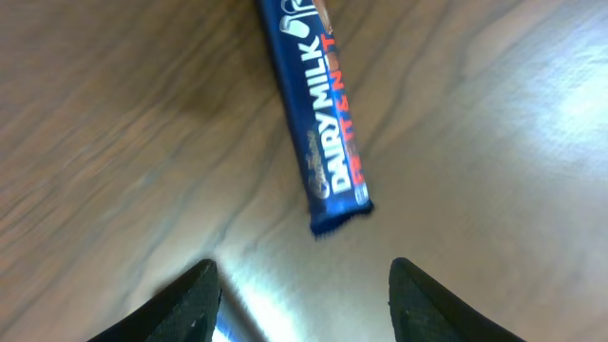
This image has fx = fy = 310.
Q: Please identify which of the surface at column 561, row 219 and the surface at column 185, row 104 is nearest the camera.
A: The surface at column 185, row 104.
Q: What's the spatial distance between the surface at column 578, row 182 and the surface at column 561, row 219?
A: Approximately 2.7cm.
Q: I want the one farther from the camera, the surface at column 457, row 22 or the surface at column 578, row 182.
A: The surface at column 578, row 182.
Q: please estimate depth for the surface at column 293, row 82
A: Approximately 14.1cm.
